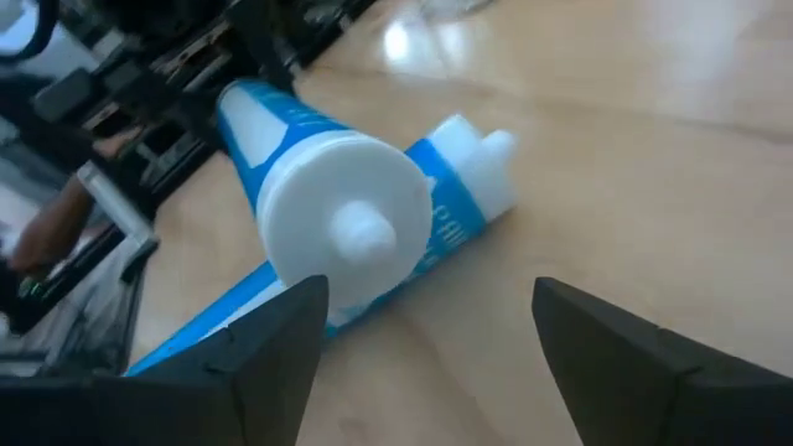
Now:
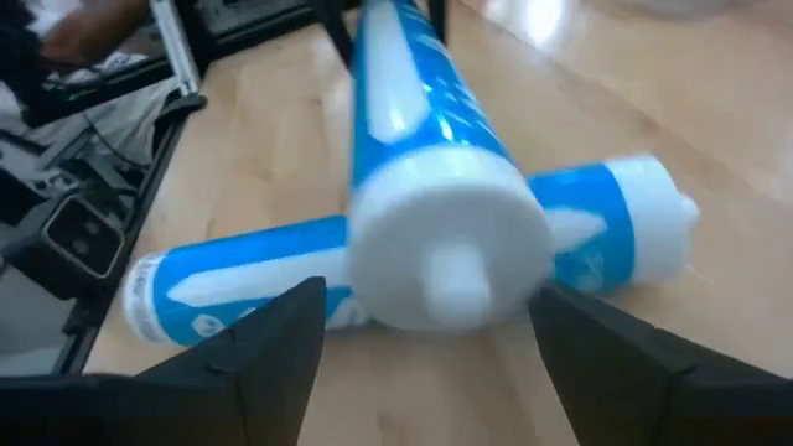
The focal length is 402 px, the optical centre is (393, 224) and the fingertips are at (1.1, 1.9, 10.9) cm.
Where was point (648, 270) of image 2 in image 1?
[488, 204]
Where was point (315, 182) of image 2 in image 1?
[254, 258]
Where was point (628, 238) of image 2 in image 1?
[456, 185]
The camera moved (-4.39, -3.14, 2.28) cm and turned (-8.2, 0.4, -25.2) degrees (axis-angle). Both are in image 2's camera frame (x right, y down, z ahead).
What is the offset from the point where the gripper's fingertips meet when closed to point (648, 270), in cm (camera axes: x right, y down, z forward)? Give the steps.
In image 1: (488, 204)
Lens distortion: small
Without the rotation = (488, 204) rotated by (8.2, -0.4, 25.2) degrees = (498, 190)
Shift in x = 498 − 648 = -150 px
Pixels from centre = 498 − 393 = 105 px
Depth = (focal length × move right − pixels from centre × move ahead) ÷ shift = (402 × (-4.39) − 105 × 2.28) ÷ (-150) = (-1764.78 − 239.4) ÷ (-150) = -2004.18 ÷ (-150) = 13.4 cm
Right of the camera = (x − centre x) × depth ÷ focal length = (648 − 393) × 13.4 ÷ 402 = 8.5 cm
Down from the camera = (y − centre y) × depth ÷ focal length = (270 − 224) × 13.4 ÷ 402 = 1.5 cm
From the fingertips = (right, down, depth) − fingertips = (8.5, 1.5, 13.4) − (1.1, 1.9, 10.9) = (7.4, -0.4, 2.5) cm
Would closing now pinch that exact spot? no
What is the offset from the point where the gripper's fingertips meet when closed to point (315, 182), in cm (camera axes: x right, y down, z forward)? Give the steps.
In image 1: (254, 258)
Lens distortion: small
Without the rotation = (254, 258) rotated by (8.2, -0.4, 25.2) degrees = (261, 138)
Shift in x = 261 − 315 = -54 px
Pixels from centre = 261 − 393 = -132 px
Depth = (focal length × move right − pixels from centre × move ahead) ÷ shift = (402 × (-4.39) − (-132) × 2.28) ÷ (-54) = (-1764.78 − (-300.96)) ÷ (-54) = -1463.82 ÷ (-54) = 27.1 cm
Right of the camera = (x − centre x) × depth ÷ focal length = (315 − 393) × 27.1 ÷ 402 = -5.3 cm
Down from the camera = (y − centre y) × depth ÷ focal length = (182 − 224) × 27.1 ÷ 402 = -2.8 cm
From the fingertips = (right, down, depth) − fingertips = (-5.3, -2.8, 27.1) − (1.1, 1.9, 10.9) = (-6.4, -4.7, 16.2) cm
Would closing now pinch that exact spot? no
